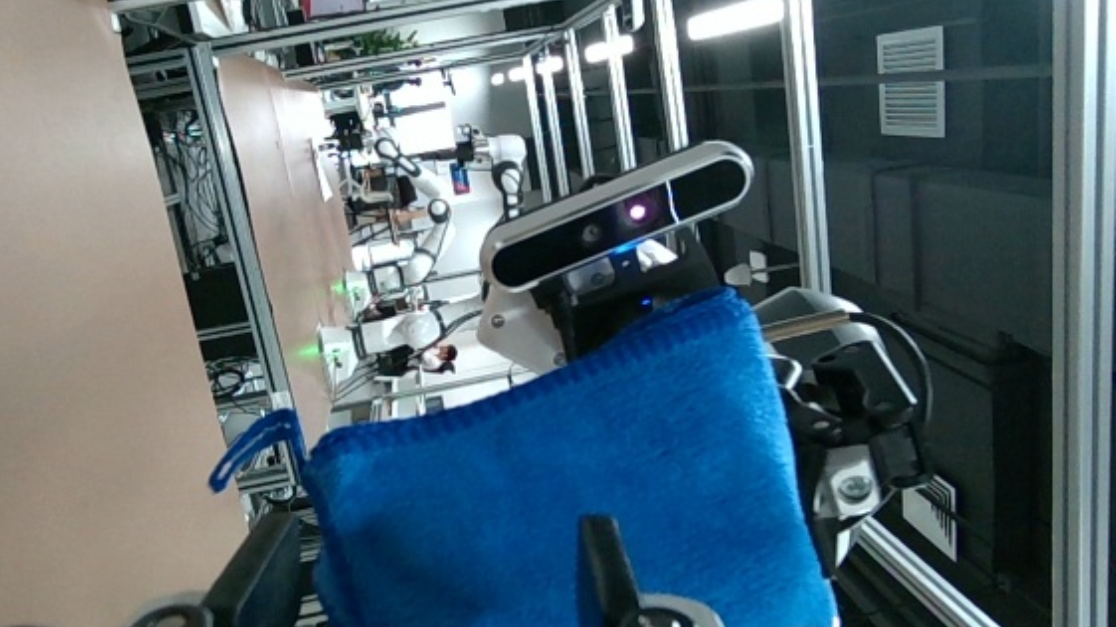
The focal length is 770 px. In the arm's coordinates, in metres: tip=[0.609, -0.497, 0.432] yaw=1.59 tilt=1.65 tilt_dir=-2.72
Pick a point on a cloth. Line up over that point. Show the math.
Cloth: at (450, 510)
Going straight down, the gripper lands at: (437, 580)
Gap right in the image: about -0.013 m
Gap up in the image: about 0.001 m
Image right, in the arm's axes = (cos(yaw), sin(yaw)) = (cos(1.59), sin(1.59)) = (-0.019, 1.000)
Image up, in the arm's axes = (-sin(yaw), cos(yaw)) = (-1.000, -0.019)
Move = gap right * image right + gap up * image up = -0.013 * (-0.019, 1.000) + 0.001 * (-1.000, -0.019) = (-0.001, -0.013) m
Target = tip + move = (0.609, -0.497) + (-0.001, -0.013) = (0.608, -0.510) m
Length of the move = sqrt((-0.001)^2 + (-0.013)^2) = 0.013 m
Already lined up (within 0.02 m)? 0.013 < 0.02, so yes
